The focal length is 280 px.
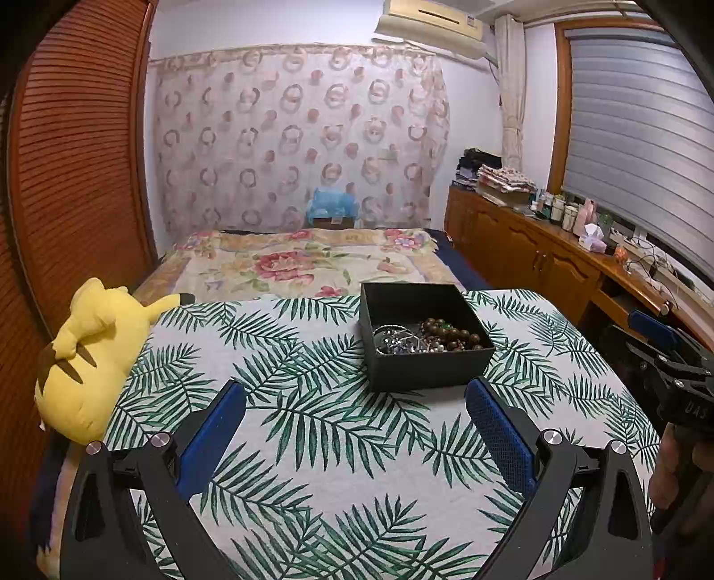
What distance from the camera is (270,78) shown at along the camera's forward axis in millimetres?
1406

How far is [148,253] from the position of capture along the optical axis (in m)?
1.028

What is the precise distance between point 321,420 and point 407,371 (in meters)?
0.095

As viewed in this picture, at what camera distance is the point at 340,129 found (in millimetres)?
1745

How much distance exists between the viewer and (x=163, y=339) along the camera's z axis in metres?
0.303

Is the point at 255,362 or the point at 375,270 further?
the point at 375,270

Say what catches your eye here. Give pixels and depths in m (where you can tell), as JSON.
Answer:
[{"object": "slatted wooden wardrobe", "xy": [75, 177]}, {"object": "yellow plush toy", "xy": [90, 357]}, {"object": "leaf-print cloth", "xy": [313, 424], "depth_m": 0.237}, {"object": "floral blanket", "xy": [304, 263], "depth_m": 1.160}, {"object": "open black box", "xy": [424, 370], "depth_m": 0.259}, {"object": "wooden cabinet", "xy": [536, 254], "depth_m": 1.284}]

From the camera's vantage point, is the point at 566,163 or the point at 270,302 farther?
the point at 566,163

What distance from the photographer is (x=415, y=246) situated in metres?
1.408

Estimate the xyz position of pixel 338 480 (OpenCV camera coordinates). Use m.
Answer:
(-0.015, 0.146, 0.193)

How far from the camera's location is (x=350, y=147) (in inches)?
72.30

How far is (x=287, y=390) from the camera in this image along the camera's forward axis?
0.879 ft

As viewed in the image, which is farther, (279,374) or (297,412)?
(279,374)

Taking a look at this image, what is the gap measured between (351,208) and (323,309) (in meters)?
1.782

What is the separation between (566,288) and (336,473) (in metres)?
1.409

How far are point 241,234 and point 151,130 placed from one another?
1.374 meters

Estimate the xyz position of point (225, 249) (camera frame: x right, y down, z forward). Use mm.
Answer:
(-643, -267, 1222)

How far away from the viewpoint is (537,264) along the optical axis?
1.285 m
